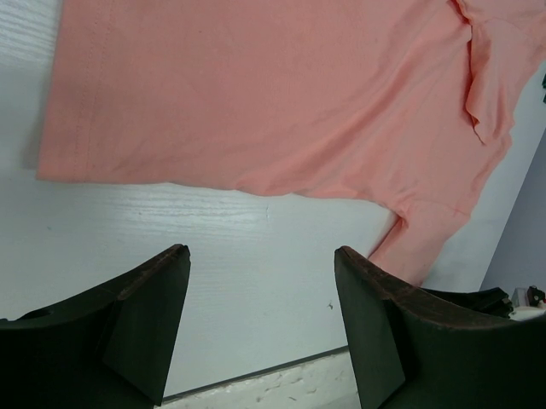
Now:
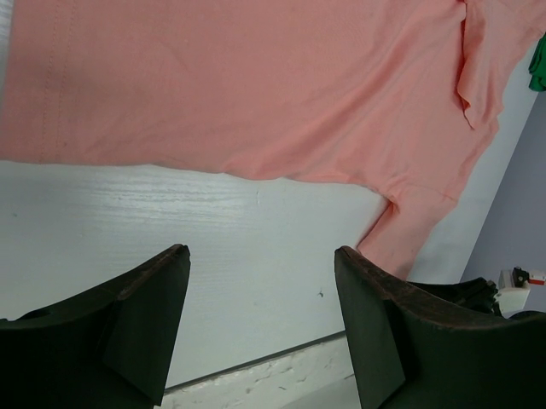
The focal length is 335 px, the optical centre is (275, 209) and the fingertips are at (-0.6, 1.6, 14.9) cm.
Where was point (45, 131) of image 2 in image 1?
[77, 154]
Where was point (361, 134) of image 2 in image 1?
[367, 151]
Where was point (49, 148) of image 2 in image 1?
[80, 170]
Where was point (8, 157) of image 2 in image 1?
[45, 177]
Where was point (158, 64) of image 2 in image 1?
[176, 93]
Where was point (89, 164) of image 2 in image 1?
[114, 183]
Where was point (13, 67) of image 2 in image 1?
[53, 100]
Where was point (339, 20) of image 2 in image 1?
[345, 46]
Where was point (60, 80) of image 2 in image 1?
[92, 110]
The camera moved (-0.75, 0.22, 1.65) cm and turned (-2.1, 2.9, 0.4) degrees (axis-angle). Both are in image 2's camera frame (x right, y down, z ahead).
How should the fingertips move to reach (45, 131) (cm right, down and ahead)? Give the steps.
Same point in image 1: (77, 154)
Lens distortion: small, but the point shifts too little to triangulate reliably
Estimated depth ≈ 17.2 cm
Right of the camera ≈ -12.0 cm
Down from the camera ≈ -4.1 cm
From the fingertips = (right, down, depth) − fingertips = (-12.0, -4.1, 17.2) − (-0.6, 1.6, 14.9) = (-11.4, -5.7, 2.3) cm
Between the fingers? no
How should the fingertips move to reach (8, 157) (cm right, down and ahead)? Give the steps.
Same point in image 1: (45, 177)
Lens distortion: small
Corrected for the turn = (45, 177) rotated by (2.1, -2.9, -0.4) degrees = (18, 165)
Disparity in x = 18 − 8 = 10 px
Pixels from centre = 18 − 275 = -257 px
Depth = (focal length × move right − pixels from centre × move ahead) / disparity = (335 × (-0.75) − (-257) × 1.65) / 10 = (-251.25 − (-424.05)) / 10 = 172.8 / 10 = 17.3 cm
Right of the camera ≈ -14.0 cm
Down from the camera ≈ -2.7 cm
From the fingertips = (right, down, depth) − fingertips = (-14.0, -2.7, 17.3) − (-0.6, 1.6, 14.9) = (-13.4, -4.3, 2.4) cm
Between the fingers? no
